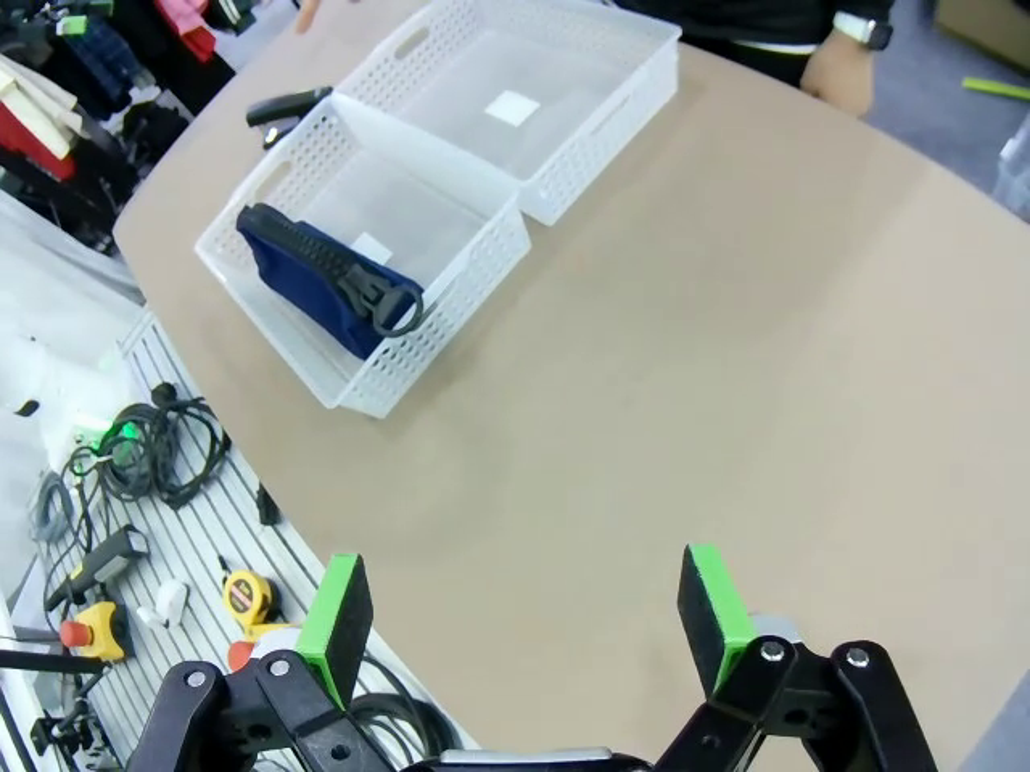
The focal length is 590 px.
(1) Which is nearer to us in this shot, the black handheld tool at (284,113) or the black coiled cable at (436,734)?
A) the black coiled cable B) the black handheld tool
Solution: A
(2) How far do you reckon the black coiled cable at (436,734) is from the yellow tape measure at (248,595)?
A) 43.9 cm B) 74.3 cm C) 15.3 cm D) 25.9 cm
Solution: D
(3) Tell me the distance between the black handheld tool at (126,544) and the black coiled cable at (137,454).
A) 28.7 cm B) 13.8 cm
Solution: B
